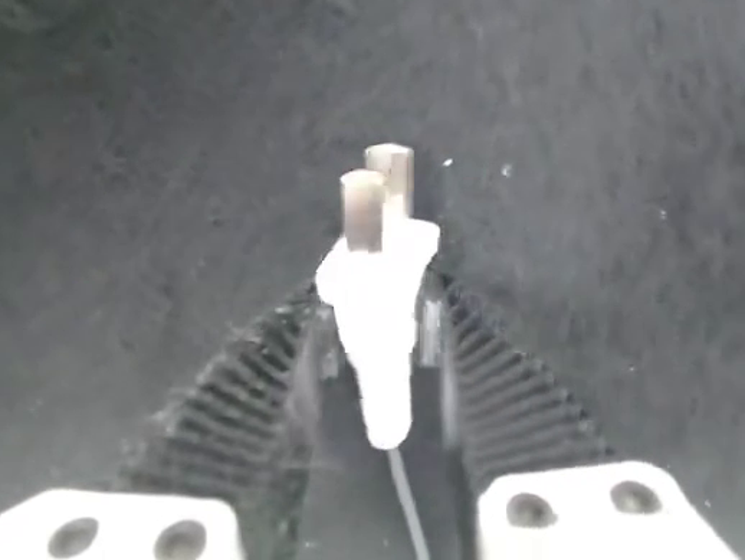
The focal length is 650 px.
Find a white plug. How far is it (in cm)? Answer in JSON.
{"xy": [371, 275], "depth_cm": 10.9}
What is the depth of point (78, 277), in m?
0.112
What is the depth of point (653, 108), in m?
0.111
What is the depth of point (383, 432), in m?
0.117
